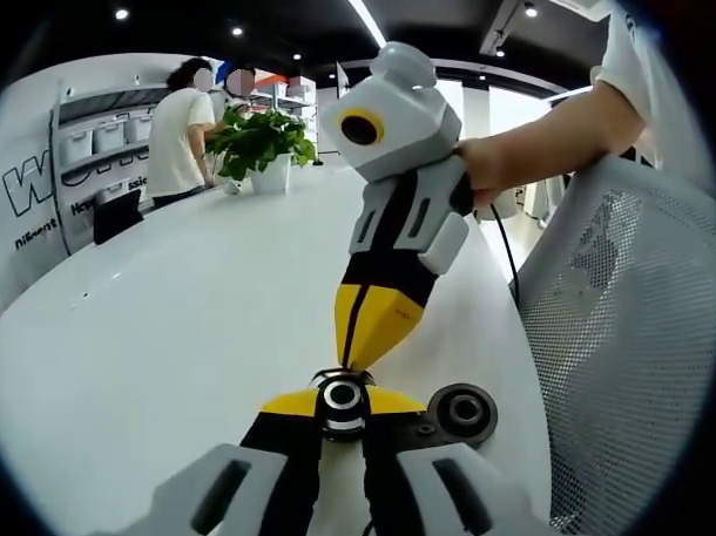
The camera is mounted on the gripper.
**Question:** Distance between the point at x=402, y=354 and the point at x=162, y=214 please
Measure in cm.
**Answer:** 94.1

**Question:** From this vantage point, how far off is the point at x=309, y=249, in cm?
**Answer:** 33.9

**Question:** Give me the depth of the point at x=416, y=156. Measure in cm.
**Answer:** 13.8

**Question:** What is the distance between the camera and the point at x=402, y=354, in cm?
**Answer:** 17.1

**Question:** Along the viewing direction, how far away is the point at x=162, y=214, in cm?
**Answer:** 68.3

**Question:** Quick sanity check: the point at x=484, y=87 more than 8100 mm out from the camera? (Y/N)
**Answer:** N.

